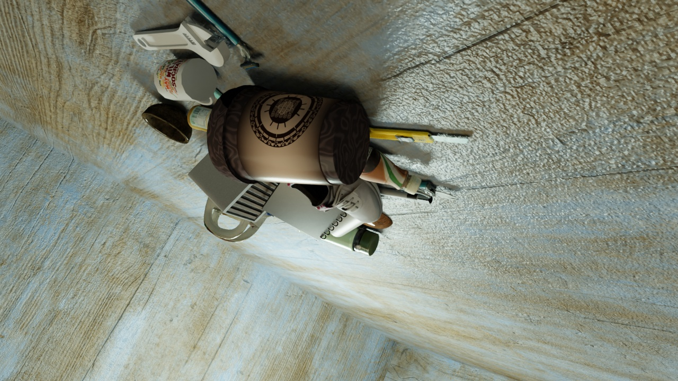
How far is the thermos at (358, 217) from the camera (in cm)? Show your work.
Edge pixels: (329, 227), (383, 213)
True span across the line of sight: about 13.3 cm
Apparent span = sqrt((383 - 329)^2 + (227 - 213)^2) = 56 px
Focal length: about 490 px
Depth = focal length * true span / apparent span = 490 * 13.3 / 56 = 116.4 cm
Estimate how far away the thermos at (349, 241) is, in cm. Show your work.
Edge pixels: (321, 234), (375, 252)
True span across the line of sight: about 15.8 cm
Apparent span = sqrt((375 - 321)^2 + (252 - 234)^2) = 57 px
Depth = focal length * true span / apparent span = 490 * 15.8 / 57 = 135.8 cm
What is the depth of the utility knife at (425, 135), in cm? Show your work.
Edge pixels: (370, 132), (468, 140)
True span across the line of sight: about 15.7 cm
Apparent span = sqrt((468 - 370)^2 + (140 - 132)^2) = 98 px
Depth = focal length * true span / apparent span = 490 * 15.7 / 98 = 78.5 cm
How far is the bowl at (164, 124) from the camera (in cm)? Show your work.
Edge pixels: (147, 108), (191, 136)
True span across the line of sight: about 12.5 cm
Apparent span = sqrt((191 - 147)^2 + (136 - 108)^2) = 52 px
Depth = focal length * true span / apparent span = 490 * 12.5 / 52 = 117.8 cm
